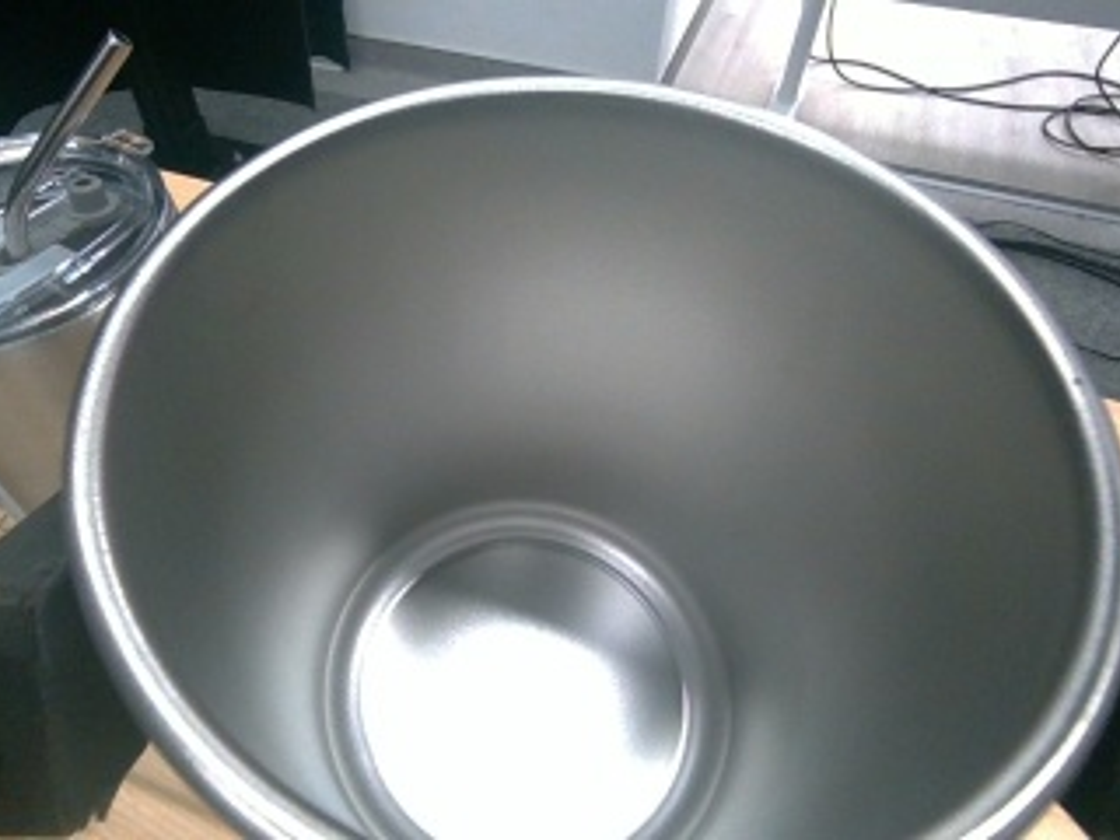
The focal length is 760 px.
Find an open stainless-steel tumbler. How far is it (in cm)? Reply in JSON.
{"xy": [600, 474], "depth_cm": 12.3}
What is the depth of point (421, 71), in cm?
180.8
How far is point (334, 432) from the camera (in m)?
0.102
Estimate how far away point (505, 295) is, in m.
0.103
